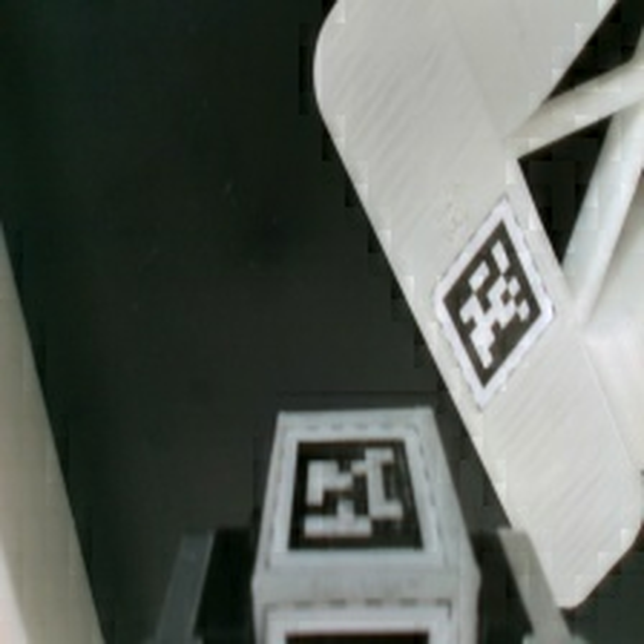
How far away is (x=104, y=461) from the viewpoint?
155 millimetres

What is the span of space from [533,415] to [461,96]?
0.184 feet

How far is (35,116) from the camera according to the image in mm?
138

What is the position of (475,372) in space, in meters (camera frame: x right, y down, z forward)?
(0.043, 0.009, 0.130)

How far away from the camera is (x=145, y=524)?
6.27 inches

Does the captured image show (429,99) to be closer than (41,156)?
Yes

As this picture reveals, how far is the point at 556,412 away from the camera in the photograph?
0.433 ft

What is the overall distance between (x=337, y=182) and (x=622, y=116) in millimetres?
79

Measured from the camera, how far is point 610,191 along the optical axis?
12.5 centimetres

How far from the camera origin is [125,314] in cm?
14.8

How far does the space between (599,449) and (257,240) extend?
4.28 inches

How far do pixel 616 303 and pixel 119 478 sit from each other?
0.158 meters

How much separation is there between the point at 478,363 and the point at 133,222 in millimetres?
108

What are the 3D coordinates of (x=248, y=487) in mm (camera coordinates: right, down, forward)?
(-27, 33, 158)

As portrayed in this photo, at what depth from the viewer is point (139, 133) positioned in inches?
5.47

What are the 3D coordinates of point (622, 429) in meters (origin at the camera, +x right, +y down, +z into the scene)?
(0.086, 0.018, 0.132)

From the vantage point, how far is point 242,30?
135mm

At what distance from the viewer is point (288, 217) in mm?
143

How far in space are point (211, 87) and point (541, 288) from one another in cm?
10.1
